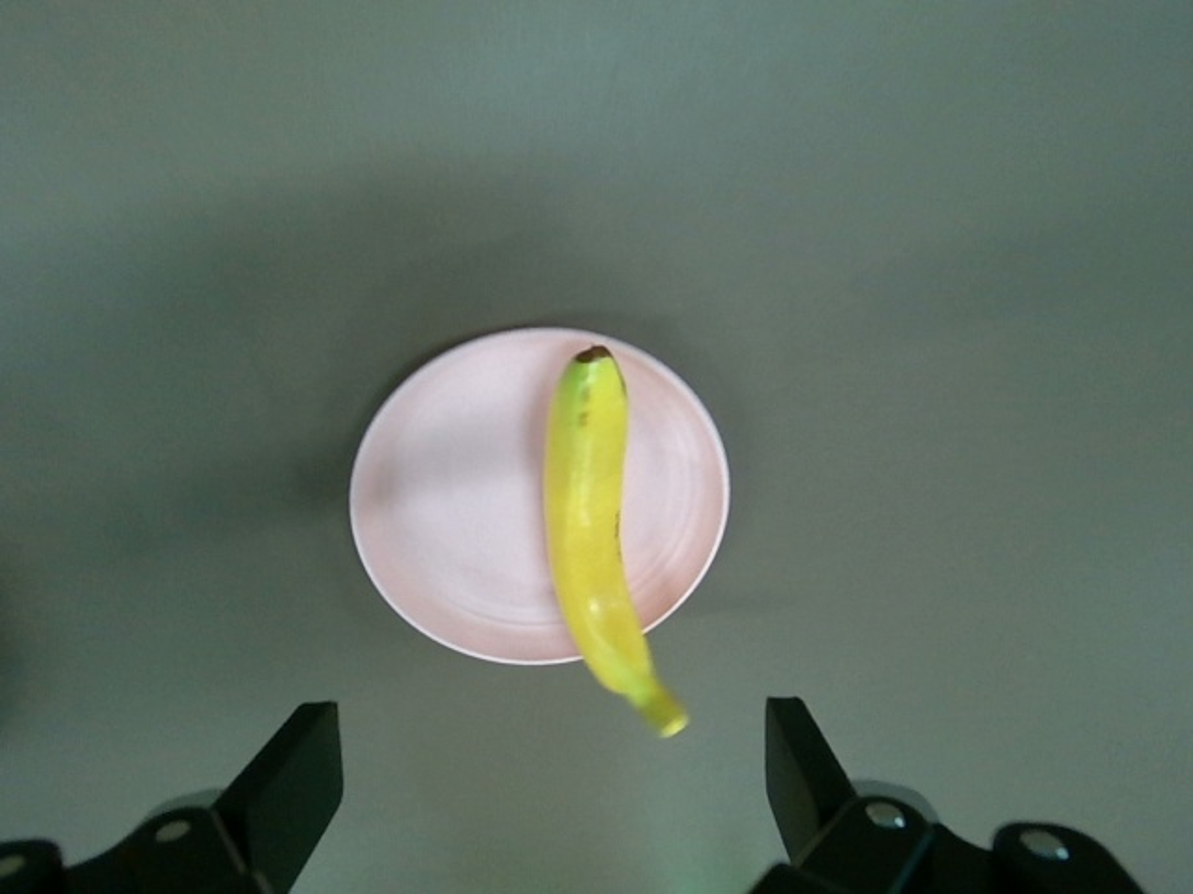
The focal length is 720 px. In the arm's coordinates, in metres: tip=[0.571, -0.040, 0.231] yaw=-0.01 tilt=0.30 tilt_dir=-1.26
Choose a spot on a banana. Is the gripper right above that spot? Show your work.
Banana: at (589, 405)
Spot straight below the gripper: (532, 399)
Offset right in the picture ≈ 0.026 m
Offset up in the picture ≈ 0.007 m
Picture right, in the arm's axes = (cos(yaw), sin(yaw)) = (cos(-0.01), sin(-0.01)) = (1.000, -0.010)
Picture up, in the arm's axes = (-sin(yaw), cos(yaw)) = (0.010, 1.000)
Move = offset right · picture right + offset up · picture up = 0.026 · (1.000, -0.010) + 0.007 · (0.010, 1.000) = (0.026, 0.007) m
Goal = tip + move = (0.571, -0.040) + (0.026, 0.007) = (0.597, -0.033) m
Distance to move = √(0.026² + 0.007²) = 0.027 m
Lined up (within 0.02 m)? 0.027 ≥ 0.02, so no
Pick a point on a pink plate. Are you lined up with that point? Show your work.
Pink plate: at (450, 460)
Spot straight below the gripper: (532, 399)
Offset right in the picture ≈ -0.045 m
Offset up in the picture ≈ -0.033 m
Picture right, in the arm's axes = (cos(yaw), sin(yaw)) = (cos(-0.01), sin(-0.01)) = (1.000, -0.010)
Picture up, in the arm's axes = (-sin(yaw), cos(yaw)) = (0.010, 1.000)
Move = offset right · picture right + offset up · picture up = -0.045 · (1.000, -0.010) + (-0.033) · (0.010, 1.000) = (-0.045, -0.033) m
Goal = tip + move = (0.571, -0.040) + (-0.045, -0.033) = (0.526, -0.073) m
Distance to move = √((-0.045)² + (-0.033)²) = 0.056 m
Lined up (within 0.02 m)? 0.056 ≥ 0.02, so no
